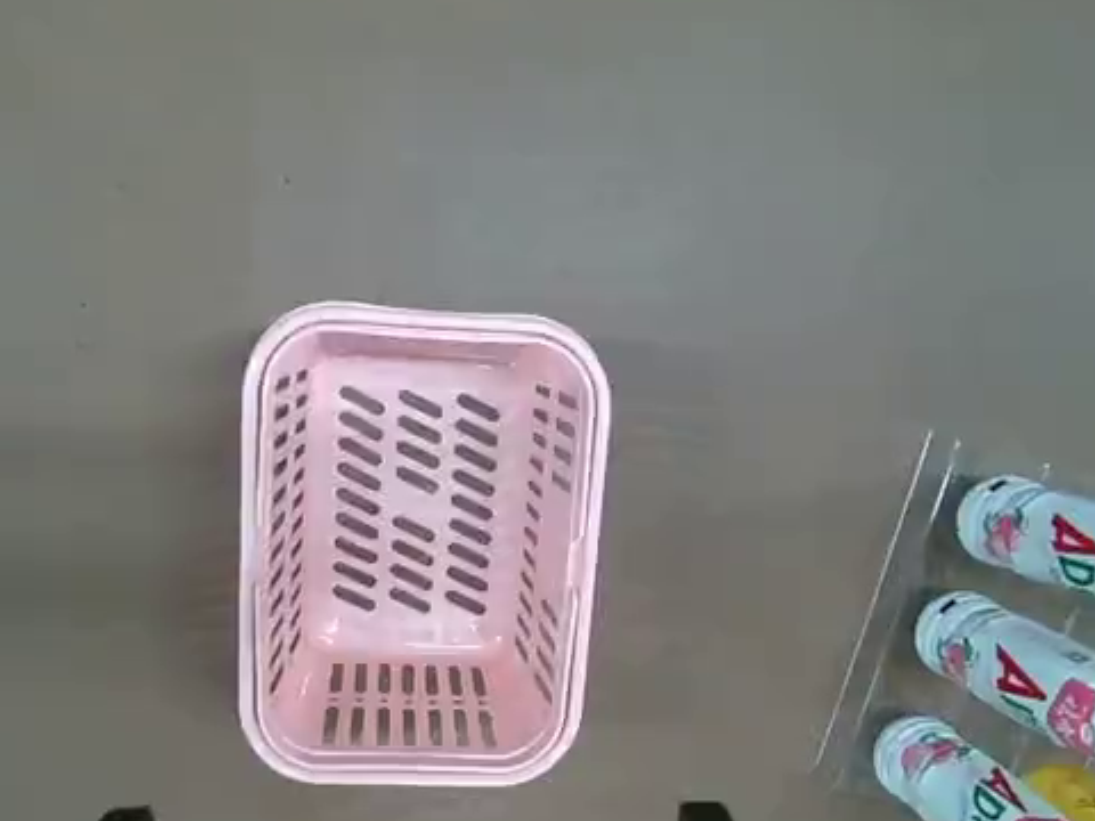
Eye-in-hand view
the pink basket width (real) - 198 mm.
depth to the pink basket - 633 mm.
